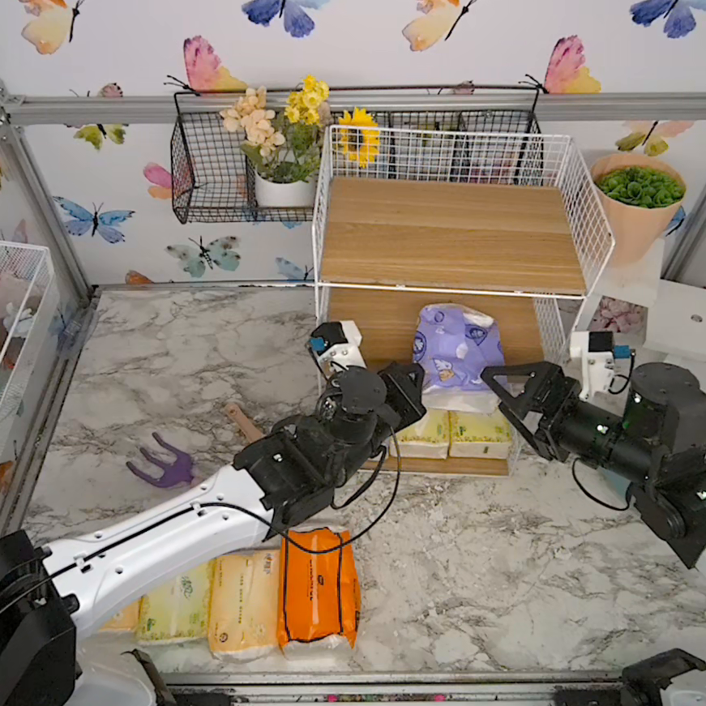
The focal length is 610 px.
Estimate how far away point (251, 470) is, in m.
0.555
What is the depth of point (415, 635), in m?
0.822
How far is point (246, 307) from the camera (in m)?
1.209
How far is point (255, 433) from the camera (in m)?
1.004
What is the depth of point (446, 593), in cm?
85.9
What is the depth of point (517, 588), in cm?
86.2
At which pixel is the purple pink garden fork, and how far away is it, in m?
(172, 474), 0.971 m
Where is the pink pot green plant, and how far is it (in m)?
(643, 201), 0.851 m
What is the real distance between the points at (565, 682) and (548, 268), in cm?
54.2
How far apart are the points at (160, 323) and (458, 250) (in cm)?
68.6
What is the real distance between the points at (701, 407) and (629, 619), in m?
0.448
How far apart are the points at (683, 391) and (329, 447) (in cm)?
32.4
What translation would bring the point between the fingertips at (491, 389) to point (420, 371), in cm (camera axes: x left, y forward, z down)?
8.1, 2.6, -2.0
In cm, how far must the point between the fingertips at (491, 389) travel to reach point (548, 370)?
10.0
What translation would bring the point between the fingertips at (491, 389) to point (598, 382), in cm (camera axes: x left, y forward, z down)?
-10.5, -5.2, -1.1
